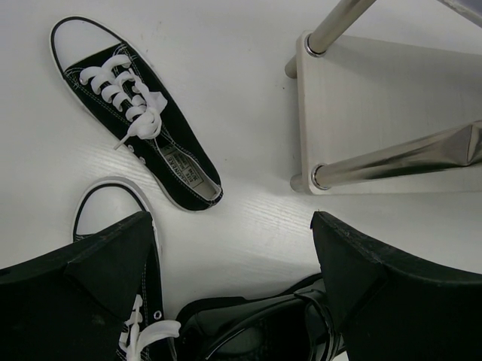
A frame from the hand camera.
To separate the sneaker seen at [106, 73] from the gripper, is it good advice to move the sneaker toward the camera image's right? no
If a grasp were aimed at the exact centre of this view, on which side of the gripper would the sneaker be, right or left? left
